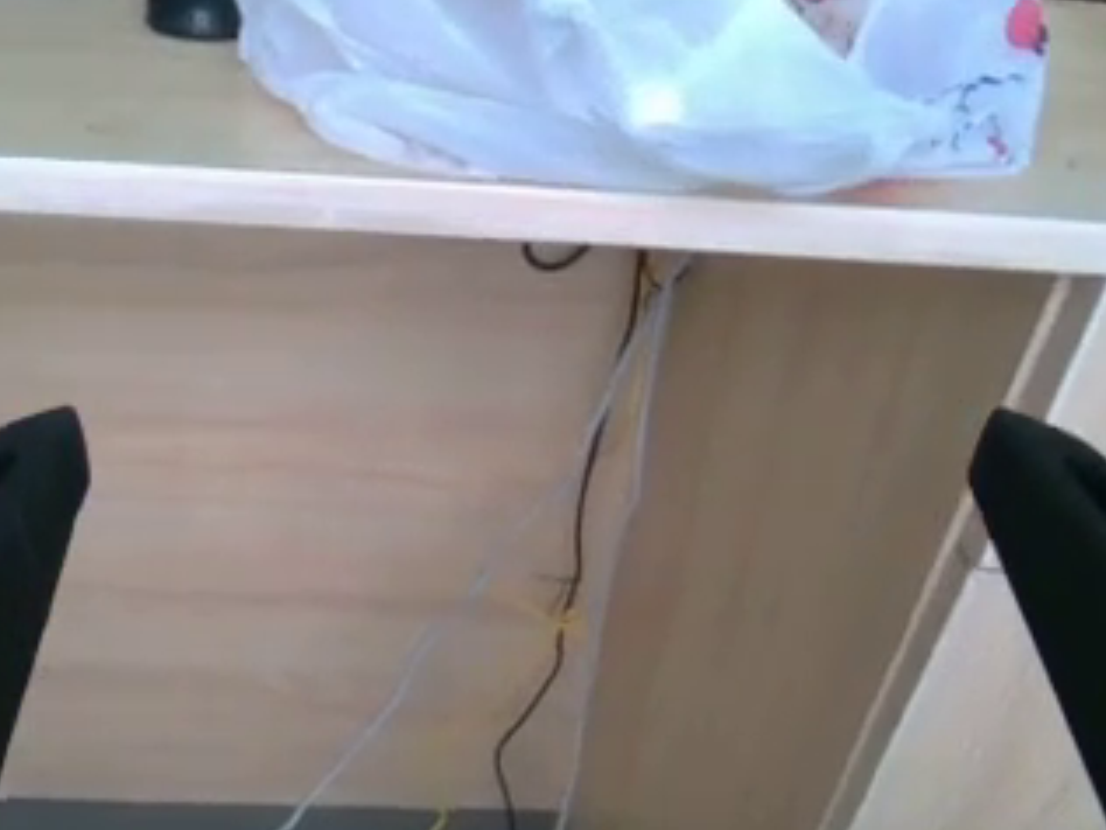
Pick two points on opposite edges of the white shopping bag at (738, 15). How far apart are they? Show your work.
Real size: about 29.0 cm
Endpoints: (246, 15), (1041, 15)
Size in the image = 1041 - 246 = 795 px
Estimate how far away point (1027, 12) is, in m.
0.415
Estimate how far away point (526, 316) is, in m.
0.850
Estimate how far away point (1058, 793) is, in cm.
53.4
